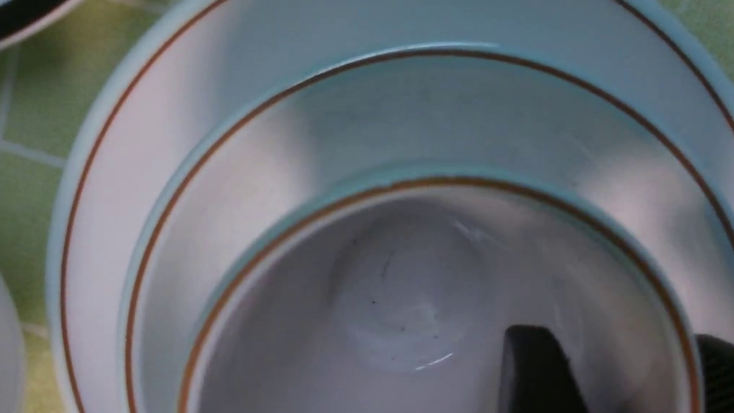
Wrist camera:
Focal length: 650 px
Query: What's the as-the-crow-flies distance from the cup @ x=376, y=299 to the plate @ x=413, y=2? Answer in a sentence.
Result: The direct distance between the cup @ x=376, y=299 and the plate @ x=413, y=2 works out to 71 mm.
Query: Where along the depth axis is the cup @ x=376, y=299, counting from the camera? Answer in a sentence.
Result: In this image, the depth of the cup @ x=376, y=299 is roughly 160 mm.
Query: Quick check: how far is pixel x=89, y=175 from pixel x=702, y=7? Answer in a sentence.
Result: distance from pixel x=89, y=175 to pixel x=702, y=7 is roughly 152 mm
